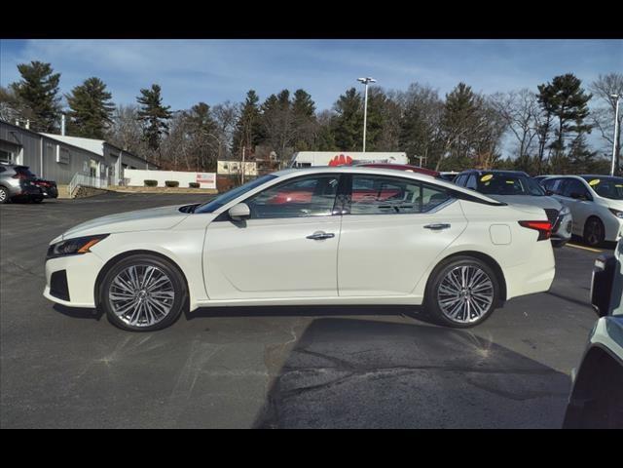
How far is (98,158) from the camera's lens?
148ft

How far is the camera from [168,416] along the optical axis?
307 cm

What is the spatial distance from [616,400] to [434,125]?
65.9m

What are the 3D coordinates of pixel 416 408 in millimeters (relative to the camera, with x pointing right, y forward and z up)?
(693, 3186, -1151)

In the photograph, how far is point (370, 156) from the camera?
25625 mm

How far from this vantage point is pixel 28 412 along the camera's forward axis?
123 inches

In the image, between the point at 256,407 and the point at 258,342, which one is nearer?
the point at 256,407

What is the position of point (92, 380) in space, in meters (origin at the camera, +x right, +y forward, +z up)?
(-1.64, 3.62, -1.10)

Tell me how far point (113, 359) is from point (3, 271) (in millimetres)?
4858

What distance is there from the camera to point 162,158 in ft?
250

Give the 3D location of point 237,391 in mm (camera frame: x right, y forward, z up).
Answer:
(-533, 3443, -1125)

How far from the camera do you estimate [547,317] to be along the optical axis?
17.7 feet

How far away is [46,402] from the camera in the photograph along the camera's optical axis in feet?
10.7

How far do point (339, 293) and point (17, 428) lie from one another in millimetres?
2825

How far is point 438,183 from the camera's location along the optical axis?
512 centimetres

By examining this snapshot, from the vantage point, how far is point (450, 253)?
486 centimetres

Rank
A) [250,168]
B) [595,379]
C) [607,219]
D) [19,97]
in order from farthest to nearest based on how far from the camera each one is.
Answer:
[19,97] → [250,168] → [607,219] → [595,379]

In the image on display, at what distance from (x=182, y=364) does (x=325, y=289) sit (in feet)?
5.02

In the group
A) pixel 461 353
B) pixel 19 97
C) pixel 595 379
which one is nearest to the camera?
pixel 595 379

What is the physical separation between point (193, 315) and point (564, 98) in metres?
59.4

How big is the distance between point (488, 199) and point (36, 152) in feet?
113

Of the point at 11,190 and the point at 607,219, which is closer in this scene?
the point at 607,219

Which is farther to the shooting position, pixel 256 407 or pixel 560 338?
pixel 560 338
